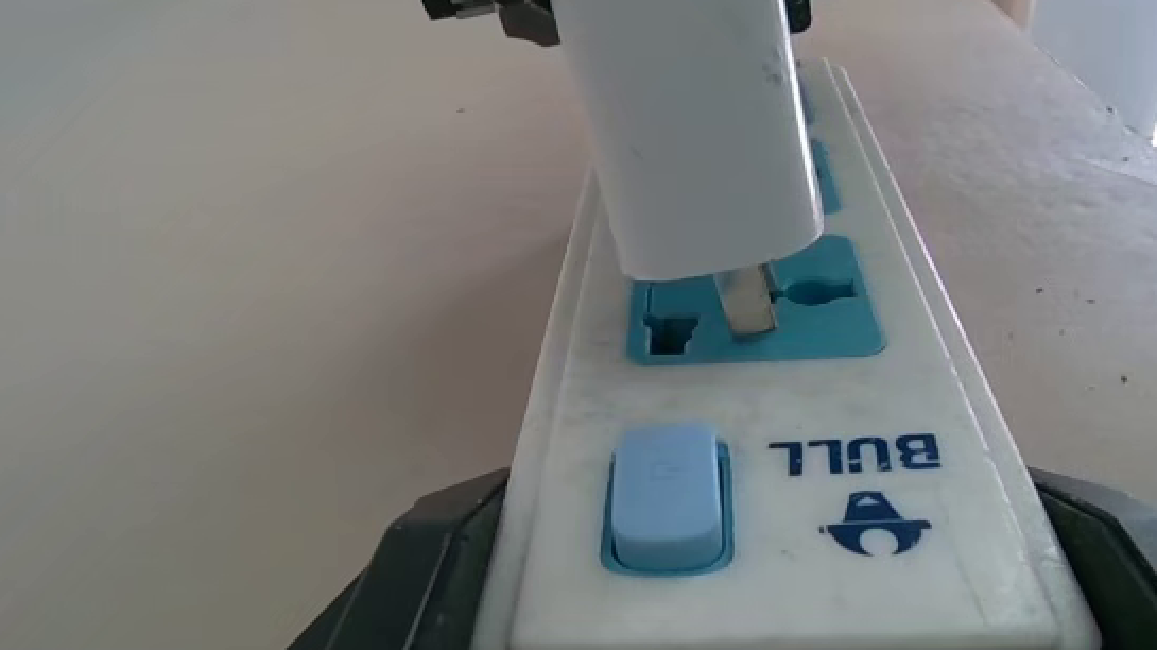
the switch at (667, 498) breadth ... 0.012 metres
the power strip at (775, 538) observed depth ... 0.083 metres
